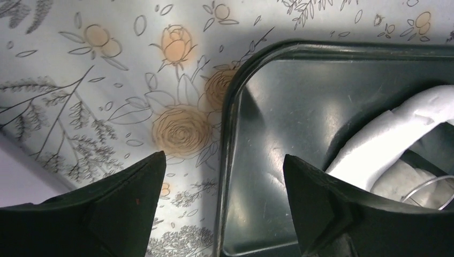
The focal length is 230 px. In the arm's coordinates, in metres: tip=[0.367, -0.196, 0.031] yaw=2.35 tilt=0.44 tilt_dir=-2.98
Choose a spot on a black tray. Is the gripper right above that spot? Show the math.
Black tray: at (312, 88)
Where the gripper would land: (218, 144)
Gap right in the picture ≈ 0.068 m
Gap up in the picture ≈ 0.036 m
Picture right, in the arm's axes = (cos(yaw), sin(yaw)) = (cos(2.35), sin(2.35)) = (-0.703, 0.711)
Picture up, in the arm's axes = (-sin(yaw), cos(yaw)) = (-0.711, -0.703)
Move = gap right × picture right + gap up × picture up = 0.068 × (-0.703, 0.711) + 0.036 × (-0.711, -0.703) = (-0.073, 0.023) m
New position = tip + move = (0.367, -0.196) + (-0.073, 0.023) = (0.294, -0.173) m
Distance to move = √((-0.073)² + 0.023²) = 0.077 m
Lined up (within 0.02 m)? 0.077 ≥ 0.02, so no
